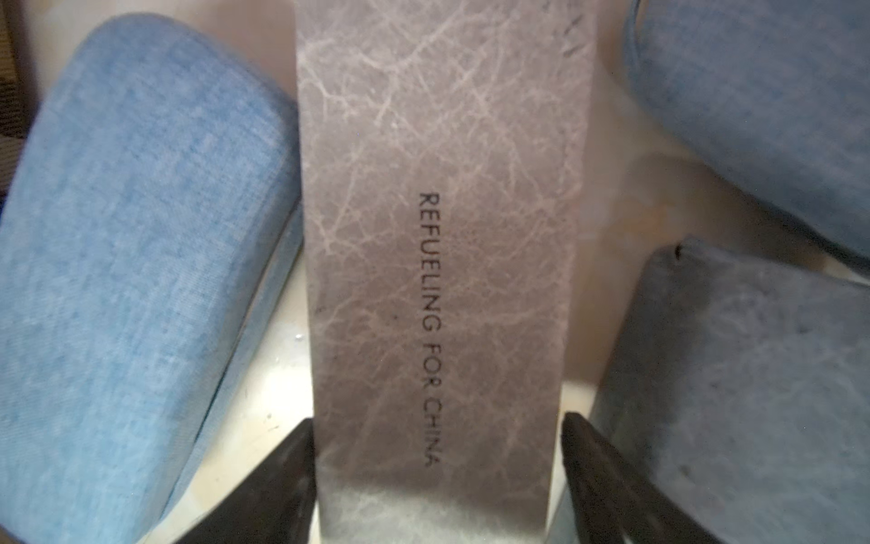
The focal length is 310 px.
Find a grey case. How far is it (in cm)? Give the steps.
Position in the image: (438, 189)
Edges: (306, 272), (571, 272)
Span in pixels = 571 - 306 = 265 px
Physical span ≈ 6.4 cm
Distance = focal length * physical span / span in pixels = 310 * 6.4 / 265 = 7.5 cm
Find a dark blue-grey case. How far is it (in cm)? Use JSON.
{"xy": [731, 400], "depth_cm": 8.4}
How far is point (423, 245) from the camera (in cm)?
7.3
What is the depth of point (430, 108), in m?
0.068
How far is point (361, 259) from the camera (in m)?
0.074
